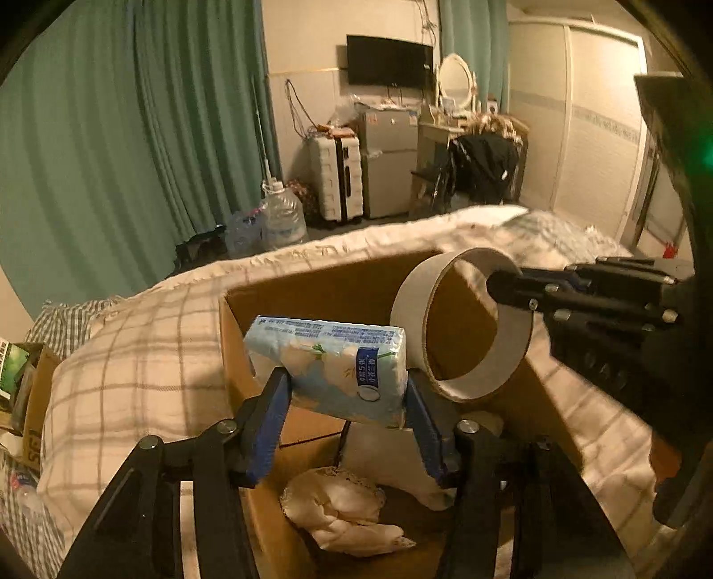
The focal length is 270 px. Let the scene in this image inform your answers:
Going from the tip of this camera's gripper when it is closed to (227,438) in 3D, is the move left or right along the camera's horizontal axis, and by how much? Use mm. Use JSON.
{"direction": "left", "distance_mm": 35}

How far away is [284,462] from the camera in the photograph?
19.7 cm

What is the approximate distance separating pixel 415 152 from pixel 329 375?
1.996 metres

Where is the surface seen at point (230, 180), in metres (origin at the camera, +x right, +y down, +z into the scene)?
(-0.870, -0.932, 1.780)

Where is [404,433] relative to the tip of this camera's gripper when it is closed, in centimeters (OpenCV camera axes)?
(4.3, 6.0, 5.3)

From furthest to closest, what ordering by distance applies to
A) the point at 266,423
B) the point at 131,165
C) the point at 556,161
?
the point at 556,161 > the point at 131,165 > the point at 266,423

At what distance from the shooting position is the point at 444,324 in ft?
0.802

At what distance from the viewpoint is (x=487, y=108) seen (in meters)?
1.808

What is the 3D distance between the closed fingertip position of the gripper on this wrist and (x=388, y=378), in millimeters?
36

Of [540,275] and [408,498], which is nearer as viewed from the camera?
[540,275]

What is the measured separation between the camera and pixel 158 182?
1511 millimetres

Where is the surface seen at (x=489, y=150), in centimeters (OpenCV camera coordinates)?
(68.3, -73.4, 102.2)

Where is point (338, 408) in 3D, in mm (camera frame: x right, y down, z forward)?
(-4, 45, 113)

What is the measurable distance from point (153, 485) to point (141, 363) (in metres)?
0.228

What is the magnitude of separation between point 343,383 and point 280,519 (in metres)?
0.104

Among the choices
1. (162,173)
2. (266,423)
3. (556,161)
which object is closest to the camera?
(266,423)

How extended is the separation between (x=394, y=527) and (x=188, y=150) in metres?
2.205

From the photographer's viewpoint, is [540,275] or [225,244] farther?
[225,244]

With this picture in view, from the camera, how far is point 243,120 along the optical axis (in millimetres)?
1555

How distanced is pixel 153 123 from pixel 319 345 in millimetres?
2140

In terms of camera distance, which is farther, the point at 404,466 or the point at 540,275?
the point at 404,466

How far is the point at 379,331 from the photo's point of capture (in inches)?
4.17

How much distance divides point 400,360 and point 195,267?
1.822 meters

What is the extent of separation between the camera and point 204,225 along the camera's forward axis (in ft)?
6.285

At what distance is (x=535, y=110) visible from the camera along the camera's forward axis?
1572mm

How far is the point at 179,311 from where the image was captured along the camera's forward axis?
11.34 inches

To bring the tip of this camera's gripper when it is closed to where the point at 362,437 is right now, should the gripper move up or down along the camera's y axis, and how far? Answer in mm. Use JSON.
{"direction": "down", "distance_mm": 62}
